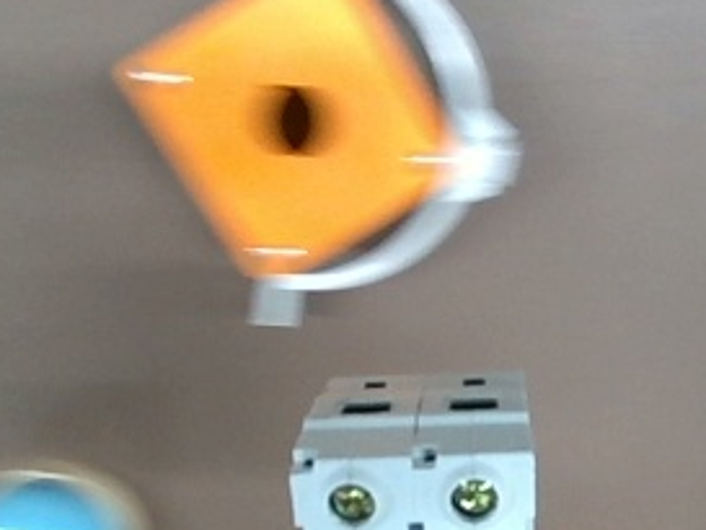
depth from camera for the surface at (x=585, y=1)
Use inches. Measured from the camera, the surface at (x=585, y=1) is 14.0 in away.
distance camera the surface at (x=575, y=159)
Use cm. Relative to the camera, the surface at (x=575, y=159) sits at a depth of 36.9 cm.
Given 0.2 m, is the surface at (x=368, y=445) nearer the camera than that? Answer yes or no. yes
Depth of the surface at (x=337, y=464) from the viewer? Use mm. The camera sees the surface at (x=337, y=464) at a depth of 146 mm.
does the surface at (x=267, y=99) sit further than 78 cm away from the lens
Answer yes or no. no
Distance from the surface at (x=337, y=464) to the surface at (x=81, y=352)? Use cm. The distance from the surface at (x=81, y=352) to the surface at (x=337, y=464) is 27.8 cm.
